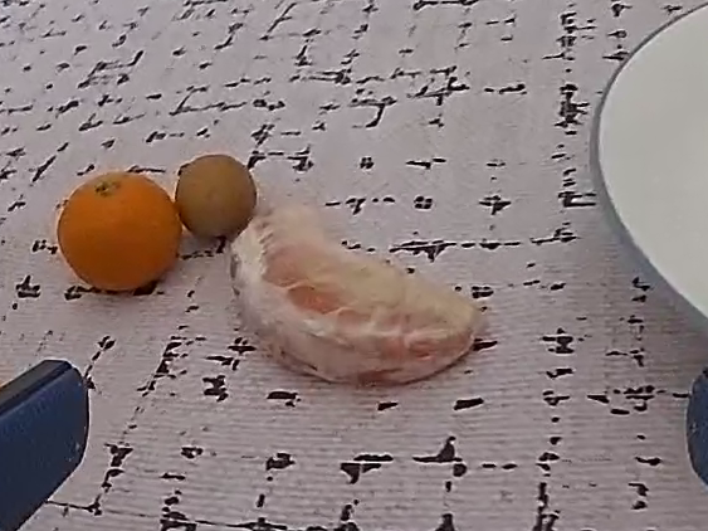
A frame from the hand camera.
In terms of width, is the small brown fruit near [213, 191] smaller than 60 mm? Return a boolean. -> true
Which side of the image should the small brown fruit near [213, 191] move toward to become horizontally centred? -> right
